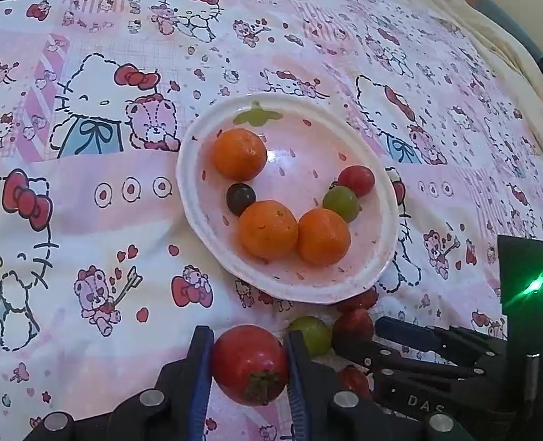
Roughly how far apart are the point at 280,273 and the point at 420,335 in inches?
4.86

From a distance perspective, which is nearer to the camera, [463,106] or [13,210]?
[13,210]

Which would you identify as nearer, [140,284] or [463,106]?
[140,284]

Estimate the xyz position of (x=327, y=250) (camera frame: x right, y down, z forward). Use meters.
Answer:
(0.042, 0.022, 0.235)

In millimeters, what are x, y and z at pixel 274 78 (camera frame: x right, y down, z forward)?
(6, -160, 337)

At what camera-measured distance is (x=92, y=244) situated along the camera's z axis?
19.7 cm

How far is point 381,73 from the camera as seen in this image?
1.352 ft

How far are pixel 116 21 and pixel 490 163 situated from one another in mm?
554

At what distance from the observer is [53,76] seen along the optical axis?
0.218m

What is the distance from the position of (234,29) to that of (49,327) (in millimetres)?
381

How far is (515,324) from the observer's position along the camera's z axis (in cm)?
11.6

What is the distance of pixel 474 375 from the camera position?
13.7 cm

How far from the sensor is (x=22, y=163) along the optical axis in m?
0.178

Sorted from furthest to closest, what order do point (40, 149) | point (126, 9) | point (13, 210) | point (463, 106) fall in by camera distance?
point (463, 106)
point (126, 9)
point (40, 149)
point (13, 210)

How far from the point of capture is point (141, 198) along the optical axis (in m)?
0.218

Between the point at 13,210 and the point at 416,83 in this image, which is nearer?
the point at 13,210

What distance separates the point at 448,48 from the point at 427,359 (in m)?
0.741

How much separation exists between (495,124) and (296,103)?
507mm

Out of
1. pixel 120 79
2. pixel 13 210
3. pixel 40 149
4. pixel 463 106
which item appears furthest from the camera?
pixel 463 106

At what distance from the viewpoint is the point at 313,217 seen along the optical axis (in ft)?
0.785

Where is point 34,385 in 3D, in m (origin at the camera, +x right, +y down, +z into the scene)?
(-0.136, 0.092, 0.128)

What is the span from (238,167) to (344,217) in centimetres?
10.1

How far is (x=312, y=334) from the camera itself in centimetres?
21.2
